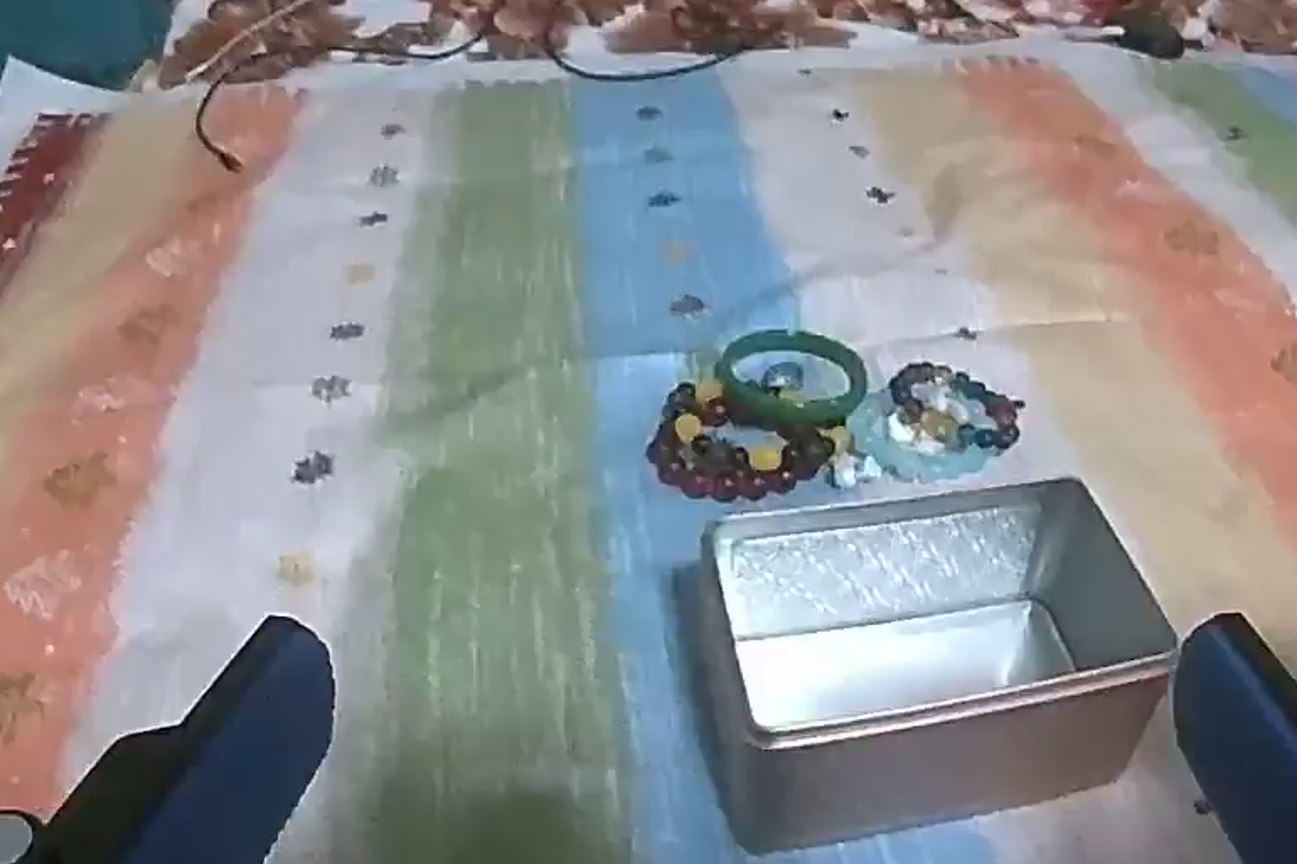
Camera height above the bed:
31.4cm
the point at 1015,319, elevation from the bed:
0.0cm
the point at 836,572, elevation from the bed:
3.2cm
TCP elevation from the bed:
20.9cm
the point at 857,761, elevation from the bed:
4.9cm
